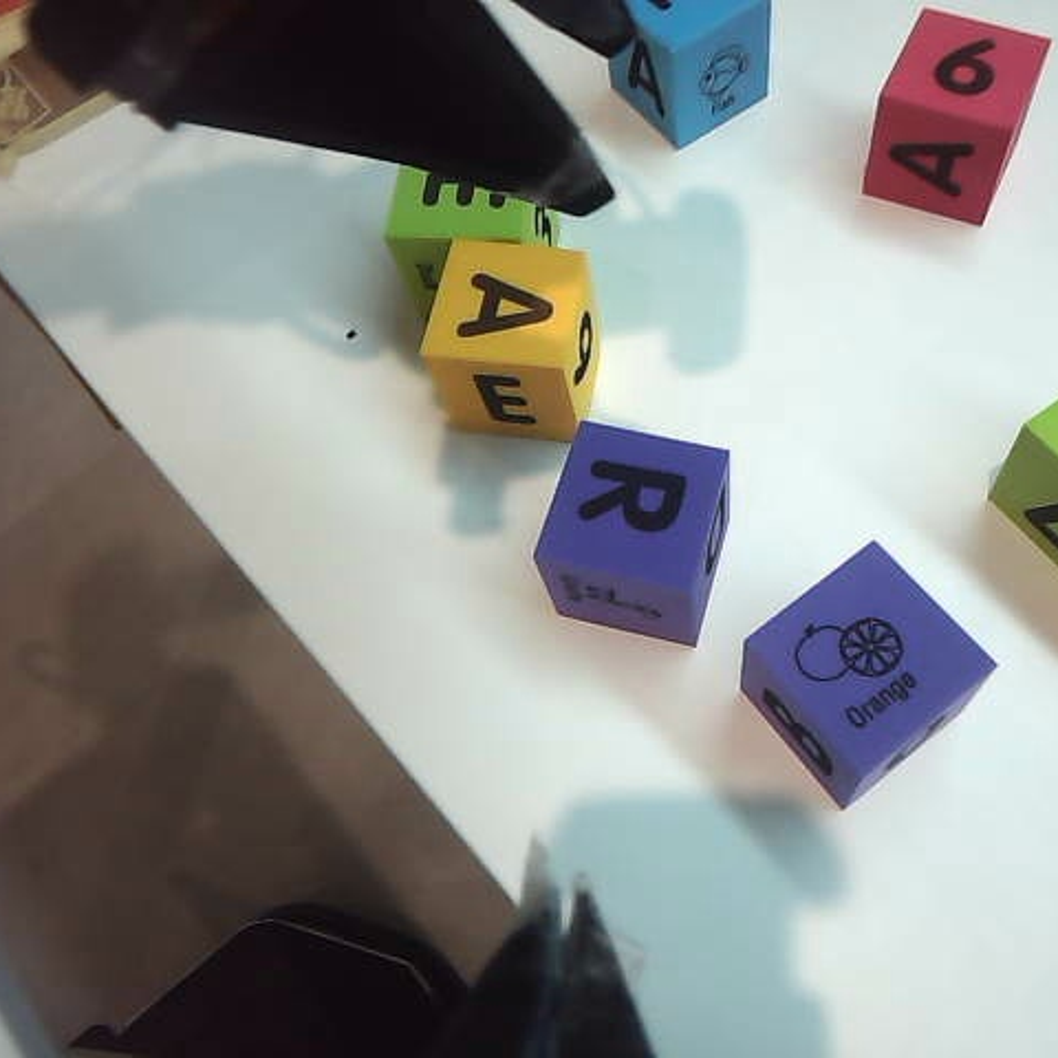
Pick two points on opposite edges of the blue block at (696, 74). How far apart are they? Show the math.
True size ≈ 7.1 cm
Opposite edges: (609, 74), (770, 74)
Apparent size = 770 - 609 = 161 px
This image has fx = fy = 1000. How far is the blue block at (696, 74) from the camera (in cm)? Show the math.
Depth = focal length * true size / apparent size = 1000 * 7.1 / 161 = 44.1 cm
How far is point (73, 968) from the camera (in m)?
1.032
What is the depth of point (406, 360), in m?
0.404
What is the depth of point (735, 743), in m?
0.331
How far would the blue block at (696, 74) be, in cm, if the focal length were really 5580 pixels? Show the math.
Depth = focal length * true size / apparent size = 5580 * 7.1 / 161 = 246.1 cm
